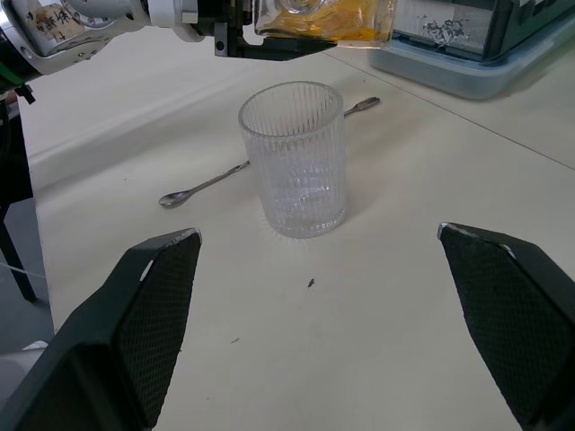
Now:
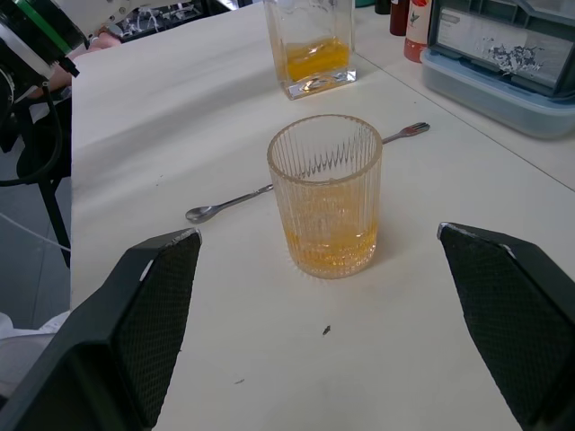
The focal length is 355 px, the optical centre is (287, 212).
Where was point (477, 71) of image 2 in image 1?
[416, 46]
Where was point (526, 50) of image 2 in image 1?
[455, 23]
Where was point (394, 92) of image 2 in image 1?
[344, 74]
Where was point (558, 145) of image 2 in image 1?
[492, 104]
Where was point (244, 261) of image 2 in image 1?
[224, 235]
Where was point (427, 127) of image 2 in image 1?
[377, 100]
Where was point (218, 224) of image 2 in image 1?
[193, 205]
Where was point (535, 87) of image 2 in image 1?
[467, 55]
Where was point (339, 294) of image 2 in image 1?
[318, 251]
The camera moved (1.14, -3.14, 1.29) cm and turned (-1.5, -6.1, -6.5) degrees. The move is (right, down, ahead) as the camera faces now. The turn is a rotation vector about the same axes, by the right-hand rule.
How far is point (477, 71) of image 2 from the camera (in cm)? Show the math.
In image 1: (416, 46)
Lens distortion: small
Corrected for the turn = (416, 46) rotated by (1.5, 6.1, 6.5) degrees = (483, 45)
Shift in y = 45 - 71 = -26 px
Pixels from centre = 45 - 212 = -167 px
Depth = (focal length · move down - pixels from centre · move ahead) / shift = (355 · (-3.14) - (-167) · 1.29) / (-26) = (-1114.7 - (-215.43)) / (-26) = -899.27 / (-26) = 34.6 cm
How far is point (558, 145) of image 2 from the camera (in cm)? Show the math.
In image 1: (492, 104)
Lens distortion: small
Corrected for the turn = (492, 104) rotated by (1.5, 6.1, 6.5) degrees = (561, 114)
Shift in y = 114 - 145 = -31 px
Pixels from centre = 114 - 212 = -98 px
Depth = (focal length · move down - pixels from centre · move ahead) / shift = (355 · (-3.14) - (-98) · 1.29) / (-31) = (-1114.7 - (-126.42)) / (-31) = -988.28 / (-31) = 31.9 cm
